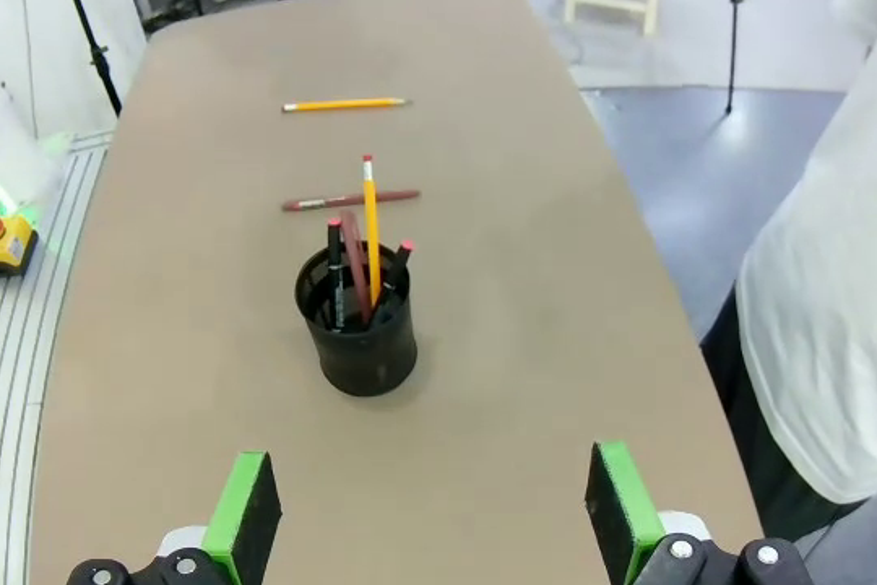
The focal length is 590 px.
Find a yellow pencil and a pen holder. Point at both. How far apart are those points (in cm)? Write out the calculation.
Yellow pencil: pixel (374, 255), depth ≈ 42.5 cm
Pen holder: pixel (366, 361), depth ≈ 42.3 cm
Offset across the image ≈ 7.6 cm
Depth offset = 42.5 − 42.3 = 0.2 cm
Straight-line distance = √(offset across the image² + depth offset²) = √(7.6² + 0.2²) = 7.6 cm
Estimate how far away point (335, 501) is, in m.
0.422
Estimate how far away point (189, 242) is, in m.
0.572
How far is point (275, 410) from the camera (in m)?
0.467
